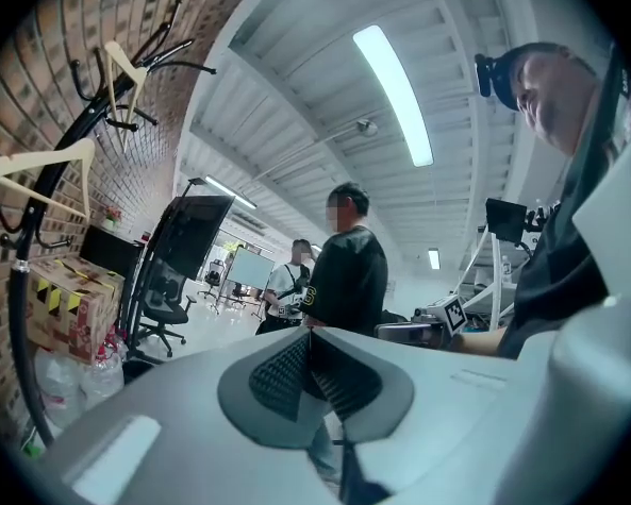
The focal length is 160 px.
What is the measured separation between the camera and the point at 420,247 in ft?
11.73

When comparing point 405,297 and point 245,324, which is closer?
point 245,324

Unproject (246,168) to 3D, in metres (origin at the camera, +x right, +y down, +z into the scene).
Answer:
(-1.152, -1.419, 2.375)

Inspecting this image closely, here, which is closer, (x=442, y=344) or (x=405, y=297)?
(x=442, y=344)

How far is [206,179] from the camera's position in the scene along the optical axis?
2.38 metres

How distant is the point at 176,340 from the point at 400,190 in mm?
3622

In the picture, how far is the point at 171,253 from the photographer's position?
3.340 feet

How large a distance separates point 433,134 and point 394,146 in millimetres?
443

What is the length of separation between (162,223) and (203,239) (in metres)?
0.64

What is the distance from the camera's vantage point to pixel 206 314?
2.77m

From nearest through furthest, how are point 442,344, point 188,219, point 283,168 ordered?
1. point 442,344
2. point 188,219
3. point 283,168

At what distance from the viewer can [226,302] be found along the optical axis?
4158 mm

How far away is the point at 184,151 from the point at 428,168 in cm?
411.9

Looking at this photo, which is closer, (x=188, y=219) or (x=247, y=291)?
(x=188, y=219)

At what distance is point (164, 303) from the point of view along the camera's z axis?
104.8 centimetres

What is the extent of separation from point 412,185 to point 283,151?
1.87m

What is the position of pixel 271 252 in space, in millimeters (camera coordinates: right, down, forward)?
(-1433, 3, 5168)

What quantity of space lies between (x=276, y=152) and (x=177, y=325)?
2948mm

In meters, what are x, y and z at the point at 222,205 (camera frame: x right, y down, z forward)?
(-0.697, -0.354, 1.079)

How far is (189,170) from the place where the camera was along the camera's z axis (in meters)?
2.77

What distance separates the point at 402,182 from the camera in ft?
6.50

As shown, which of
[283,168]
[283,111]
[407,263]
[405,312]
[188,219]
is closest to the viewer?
[188,219]

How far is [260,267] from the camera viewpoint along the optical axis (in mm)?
3881
